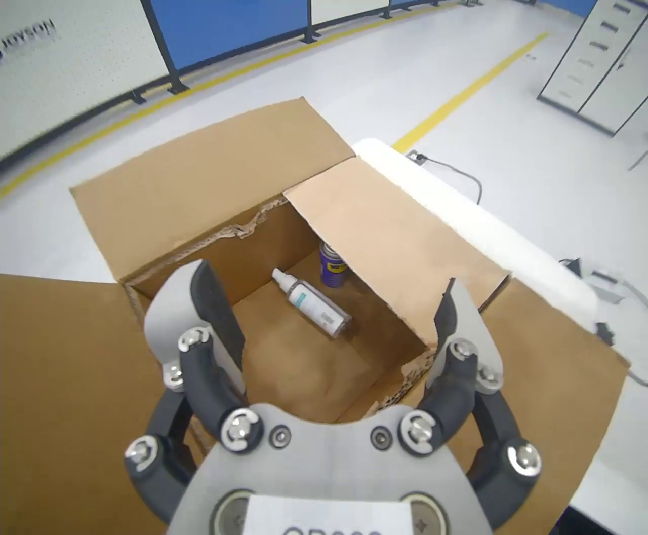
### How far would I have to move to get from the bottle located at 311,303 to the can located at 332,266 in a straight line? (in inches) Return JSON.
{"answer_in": 2.4}

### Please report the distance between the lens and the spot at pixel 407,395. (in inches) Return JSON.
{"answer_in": 7.3}

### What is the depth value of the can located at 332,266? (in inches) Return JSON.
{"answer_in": 12.8}

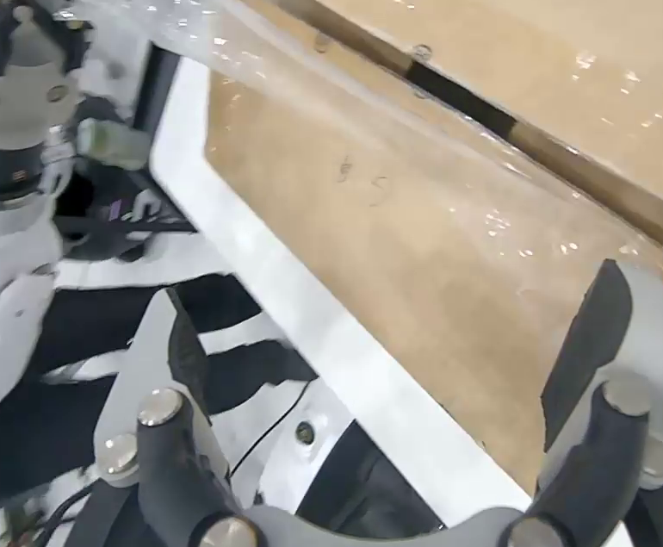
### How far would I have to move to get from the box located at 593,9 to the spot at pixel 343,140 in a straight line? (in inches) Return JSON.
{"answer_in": 4.9}

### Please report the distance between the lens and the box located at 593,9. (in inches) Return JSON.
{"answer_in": 5.2}

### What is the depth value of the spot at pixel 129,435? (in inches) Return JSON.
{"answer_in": 3.3}

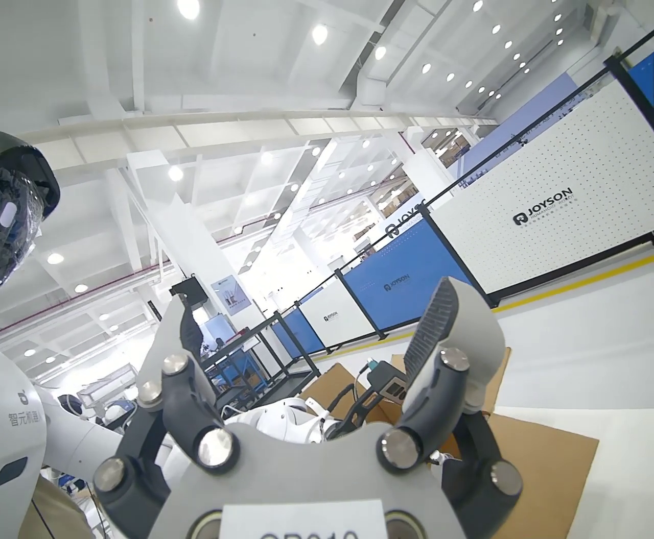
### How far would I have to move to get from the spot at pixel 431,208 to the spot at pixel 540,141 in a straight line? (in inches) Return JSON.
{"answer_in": 37.8}

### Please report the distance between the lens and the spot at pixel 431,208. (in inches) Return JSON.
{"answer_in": 93.3}

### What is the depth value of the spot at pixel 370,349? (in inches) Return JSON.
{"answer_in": 132.2}

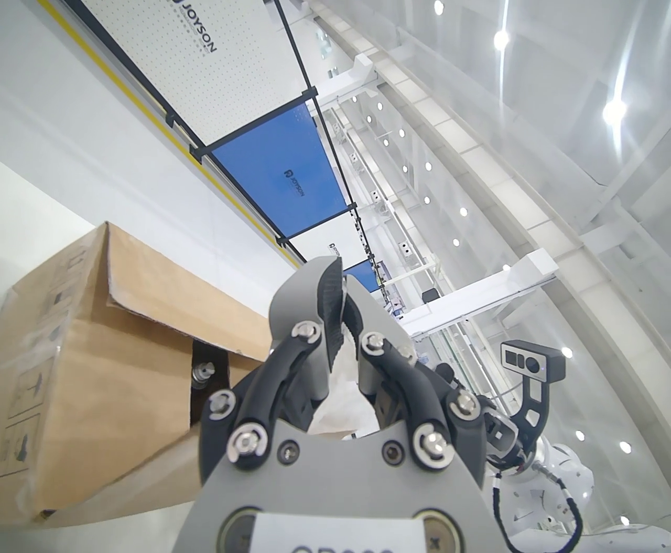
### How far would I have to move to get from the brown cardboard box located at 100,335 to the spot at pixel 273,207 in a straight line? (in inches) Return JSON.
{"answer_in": 117.7}

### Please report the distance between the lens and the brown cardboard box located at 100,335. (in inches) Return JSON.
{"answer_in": 7.4}

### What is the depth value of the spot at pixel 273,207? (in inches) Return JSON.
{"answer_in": 117.3}

